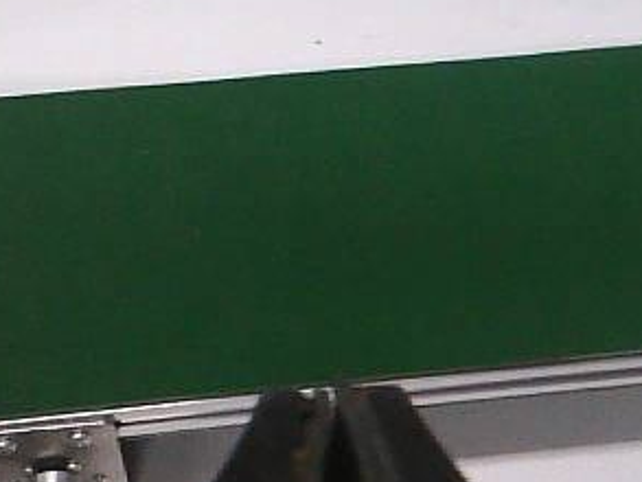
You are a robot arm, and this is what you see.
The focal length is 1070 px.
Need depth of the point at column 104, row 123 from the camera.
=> 17.2 in
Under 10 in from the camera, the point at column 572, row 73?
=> no
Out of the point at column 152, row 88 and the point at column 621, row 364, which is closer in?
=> the point at column 621, row 364
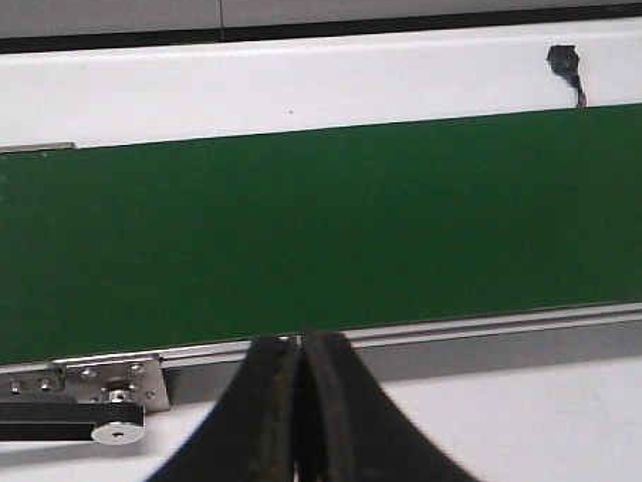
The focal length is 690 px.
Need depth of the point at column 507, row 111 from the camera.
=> 22.5 in
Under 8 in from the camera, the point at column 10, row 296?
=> no
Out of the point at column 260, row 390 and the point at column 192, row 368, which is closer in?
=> the point at column 260, row 390
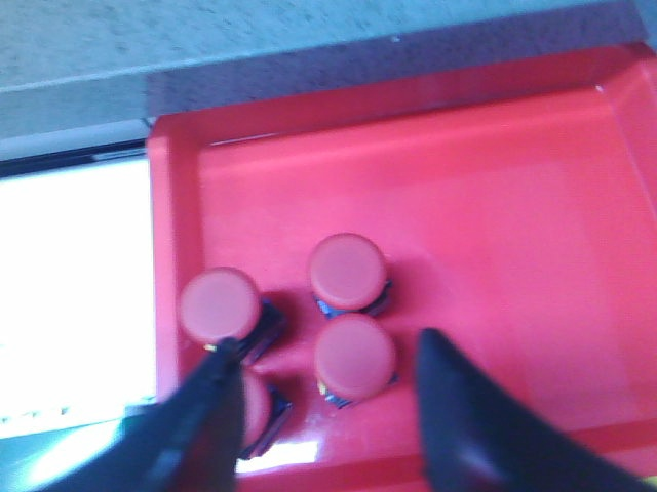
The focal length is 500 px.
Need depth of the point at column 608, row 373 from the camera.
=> 11.2 in
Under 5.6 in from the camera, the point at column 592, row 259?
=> no
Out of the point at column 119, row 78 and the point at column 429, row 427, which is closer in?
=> the point at column 429, row 427
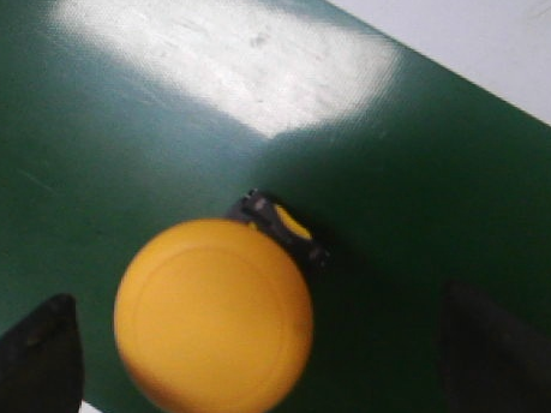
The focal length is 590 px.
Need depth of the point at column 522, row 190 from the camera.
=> 6.9 in
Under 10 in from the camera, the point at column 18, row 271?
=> yes
